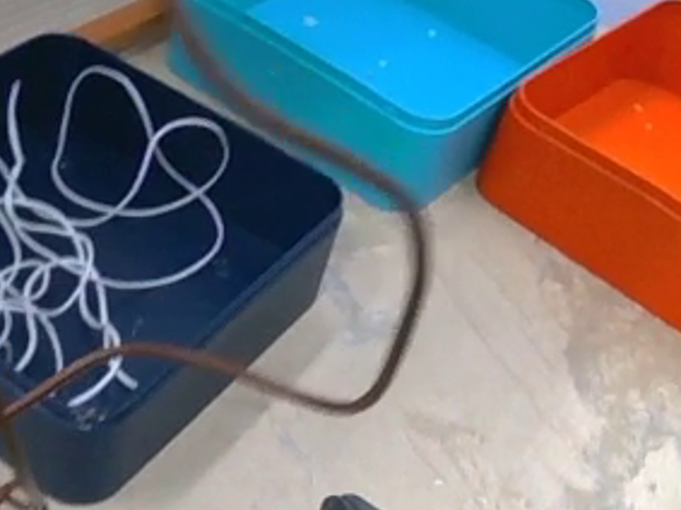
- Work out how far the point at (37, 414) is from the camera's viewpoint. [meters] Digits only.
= 0.360
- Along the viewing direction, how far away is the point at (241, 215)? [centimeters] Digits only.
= 52.1
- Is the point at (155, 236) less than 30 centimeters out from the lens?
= no
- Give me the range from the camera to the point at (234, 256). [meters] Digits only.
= 0.509
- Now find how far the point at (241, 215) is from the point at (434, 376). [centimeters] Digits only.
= 12.2
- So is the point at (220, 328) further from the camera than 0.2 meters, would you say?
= yes
